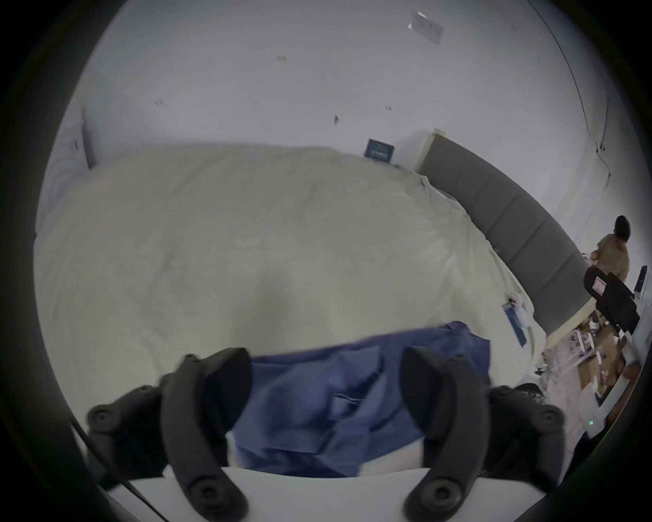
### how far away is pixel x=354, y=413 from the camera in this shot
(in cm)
19.0

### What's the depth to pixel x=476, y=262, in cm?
50.8

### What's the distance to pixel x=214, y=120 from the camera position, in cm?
69.8

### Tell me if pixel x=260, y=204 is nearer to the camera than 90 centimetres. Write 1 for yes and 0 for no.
1

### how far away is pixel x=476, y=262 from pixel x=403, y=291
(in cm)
36.4

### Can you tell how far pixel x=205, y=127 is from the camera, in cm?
70.9

